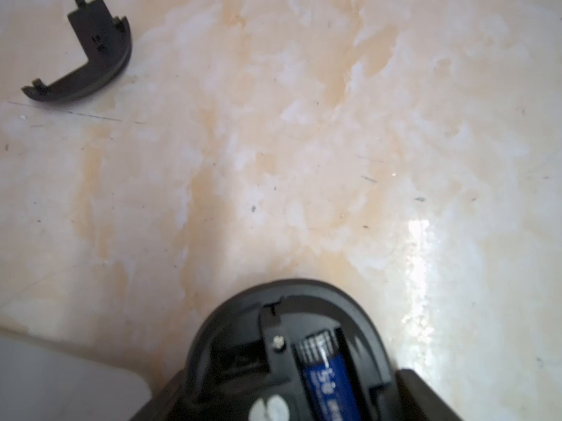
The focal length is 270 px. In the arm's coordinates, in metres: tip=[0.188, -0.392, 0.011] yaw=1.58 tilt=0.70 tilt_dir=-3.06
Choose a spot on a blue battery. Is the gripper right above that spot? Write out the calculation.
Blue battery: at (331, 394)
Spot straight below the gripper: (292, 386)
Error right in the picture ≈ 0.012 m
Error up in the picture ≈ 0.005 m, ignoring height (the point only appears below the landing spot because of the viewpoint)
Picture right, in the arm's axes = (cos(yaw), sin(yaw)) = (cos(1.58), sin(1.58)) = (-0.009, 1.000)
Picture up, in the arm's axes = (-sin(yaw), cos(yaw)) = (-1.000, -0.009)
Move = error right · picture right + error up · picture up = 0.012 · (-0.009, 1.000) + 0.005 · (-1.000, -0.009) = (-0.005, 0.012) m
Goal = tip + move = (0.188, -0.392) + (-0.005, 0.012) = (0.183, -0.380) m
Length of the move = √((-0.005)² + 0.012²) = 0.013 m
Lined up (within 0.02 m)? 0.013 < 0.02, so yes
